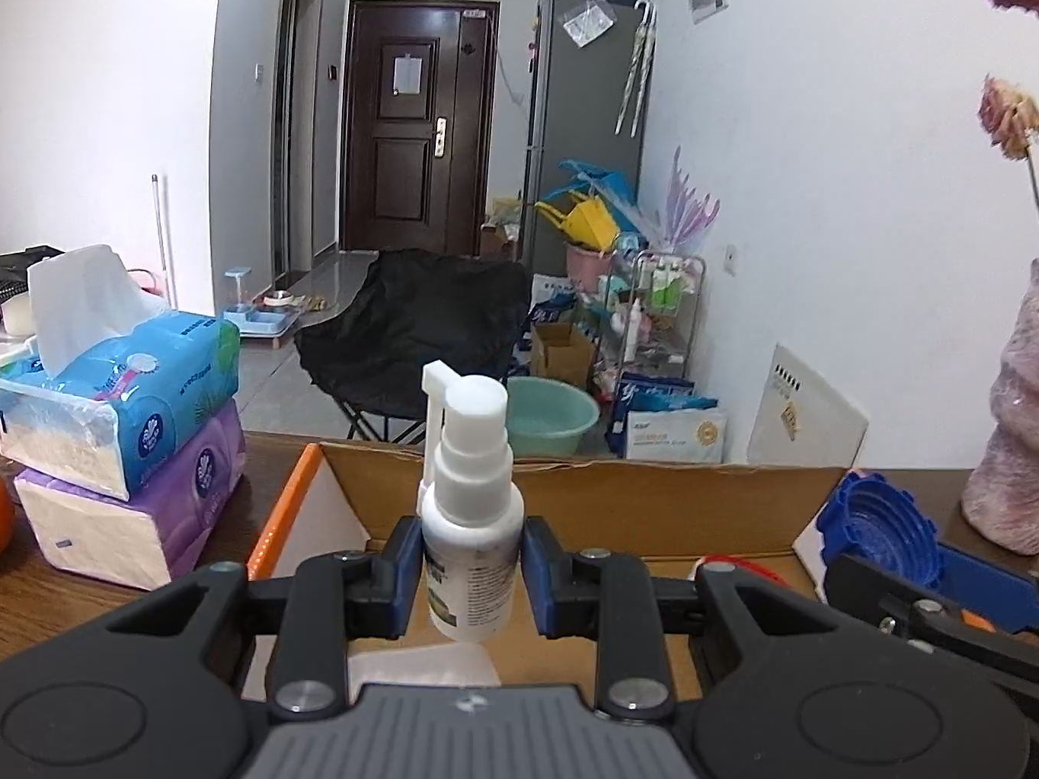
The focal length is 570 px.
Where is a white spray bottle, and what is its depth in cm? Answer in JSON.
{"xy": [470, 506], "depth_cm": 12.9}
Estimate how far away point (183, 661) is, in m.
0.061
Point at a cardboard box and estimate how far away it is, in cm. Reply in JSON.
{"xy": [563, 354], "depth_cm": 210.0}
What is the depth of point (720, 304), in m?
1.672
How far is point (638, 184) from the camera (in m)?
2.626
